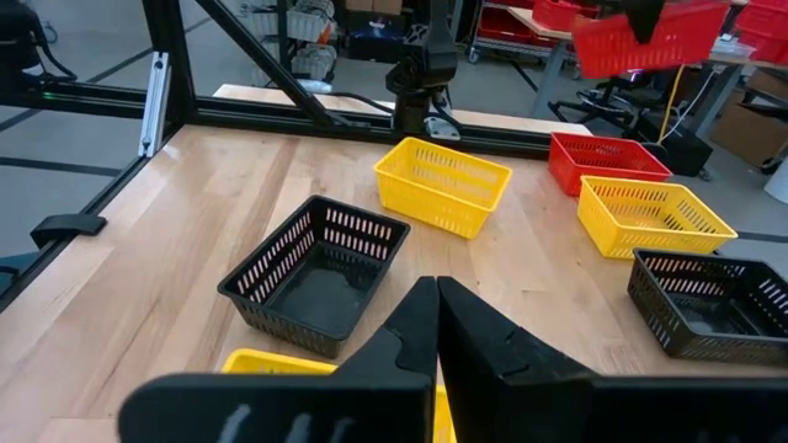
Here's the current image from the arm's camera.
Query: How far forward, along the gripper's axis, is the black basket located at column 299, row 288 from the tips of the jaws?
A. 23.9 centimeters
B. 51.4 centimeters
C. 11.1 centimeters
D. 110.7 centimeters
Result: A
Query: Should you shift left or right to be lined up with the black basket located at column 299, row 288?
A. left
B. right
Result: A
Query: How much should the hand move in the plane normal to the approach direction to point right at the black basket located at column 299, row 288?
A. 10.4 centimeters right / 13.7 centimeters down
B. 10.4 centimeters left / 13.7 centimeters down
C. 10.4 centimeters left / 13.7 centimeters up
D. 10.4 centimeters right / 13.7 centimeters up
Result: B
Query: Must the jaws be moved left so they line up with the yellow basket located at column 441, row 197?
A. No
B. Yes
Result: A
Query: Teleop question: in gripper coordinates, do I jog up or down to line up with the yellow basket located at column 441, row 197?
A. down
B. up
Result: A
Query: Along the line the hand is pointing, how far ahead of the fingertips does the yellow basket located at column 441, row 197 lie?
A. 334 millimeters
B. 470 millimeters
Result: A
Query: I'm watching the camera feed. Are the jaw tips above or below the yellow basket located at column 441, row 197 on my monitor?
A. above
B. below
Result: B
